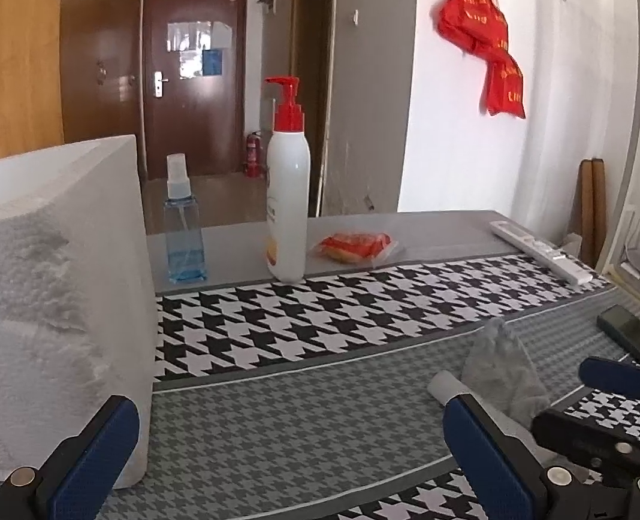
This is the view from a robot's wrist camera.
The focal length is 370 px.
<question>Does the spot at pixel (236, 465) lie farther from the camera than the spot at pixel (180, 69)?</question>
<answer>no</answer>
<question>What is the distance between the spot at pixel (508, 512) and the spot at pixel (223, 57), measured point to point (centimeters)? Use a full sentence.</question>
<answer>The vector from the spot at pixel (508, 512) to the spot at pixel (223, 57) has a length of 386.6 centimetres.</answer>
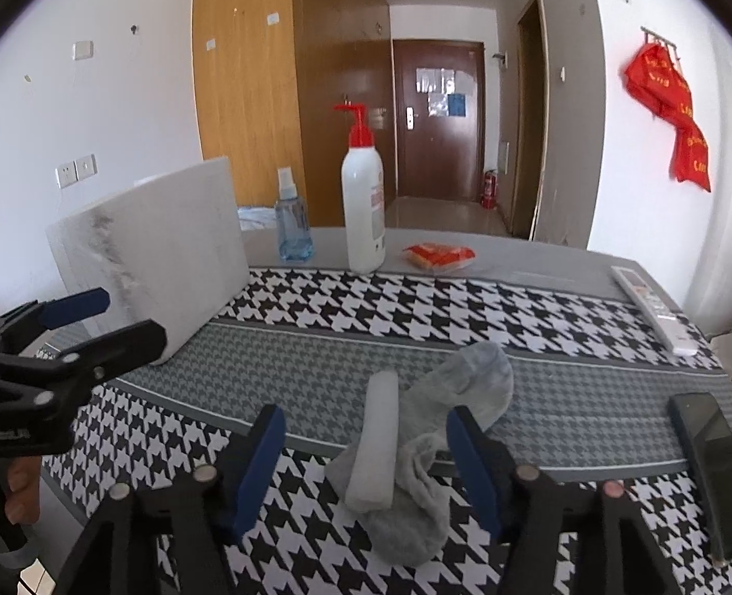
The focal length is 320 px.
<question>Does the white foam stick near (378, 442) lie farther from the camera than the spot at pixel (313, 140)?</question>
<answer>no</answer>
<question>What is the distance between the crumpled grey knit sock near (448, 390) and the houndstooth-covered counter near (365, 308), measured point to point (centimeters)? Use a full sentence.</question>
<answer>The vector from the crumpled grey knit sock near (448, 390) to the houndstooth-covered counter near (365, 308) has a length of 13.4 centimetres.</answer>
